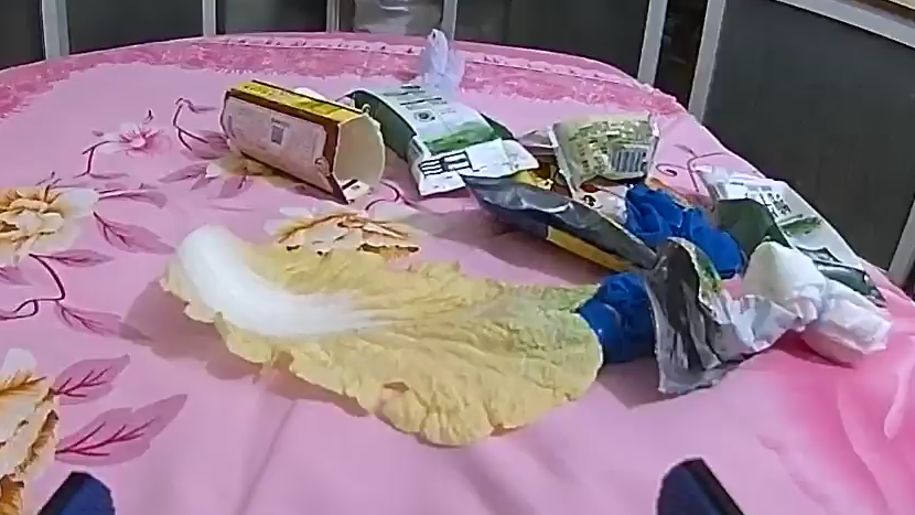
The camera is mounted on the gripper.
If the gripper drifted off the knotted white wad and ended up over the yellow cabbage leaf, which way did it drift, left or right?
Answer: Left.
Of the two upright gridlines in a rule-of-thirds overlay, which one, left or right, is closer to the knotted white wad?
Answer: Right.
Which side of the open yellow carton at pixel (299,137) would you tap to send it toward the middle of the picture, right or left?
Answer: Left.
If the left and right halves of the photo were swapped, would the open yellow carton at pixel (299,137) end up in the left half?
Answer: No.
